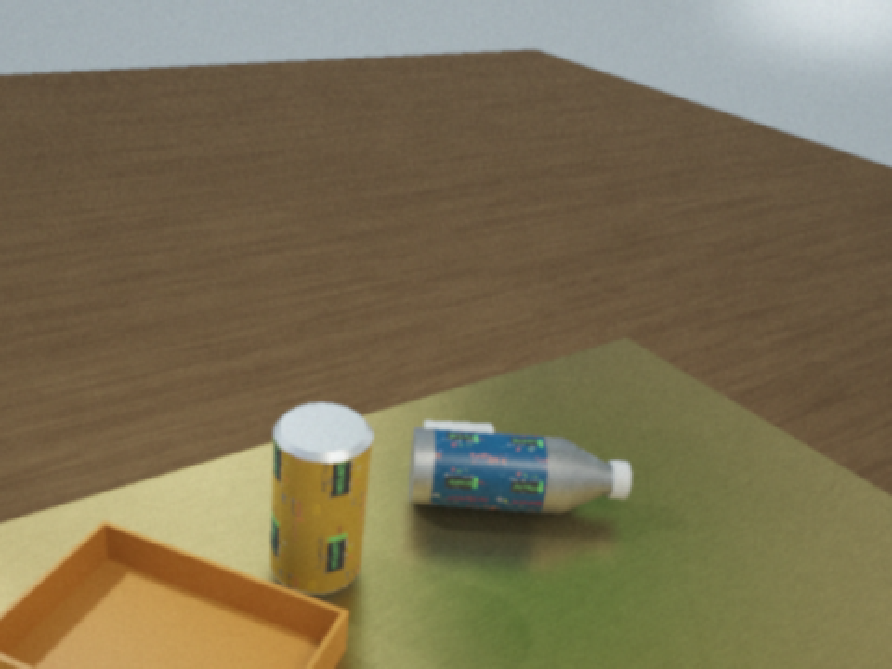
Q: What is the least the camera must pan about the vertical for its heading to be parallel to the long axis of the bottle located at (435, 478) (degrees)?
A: 84
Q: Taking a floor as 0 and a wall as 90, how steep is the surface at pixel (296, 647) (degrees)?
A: 0
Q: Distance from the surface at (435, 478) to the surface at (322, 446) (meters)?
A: 0.144
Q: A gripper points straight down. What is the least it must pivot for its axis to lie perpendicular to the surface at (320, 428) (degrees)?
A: 0
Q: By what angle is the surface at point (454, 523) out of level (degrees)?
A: 0
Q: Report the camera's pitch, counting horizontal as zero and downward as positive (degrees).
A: 28
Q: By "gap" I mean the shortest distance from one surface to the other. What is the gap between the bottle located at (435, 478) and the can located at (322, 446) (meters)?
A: 0.058
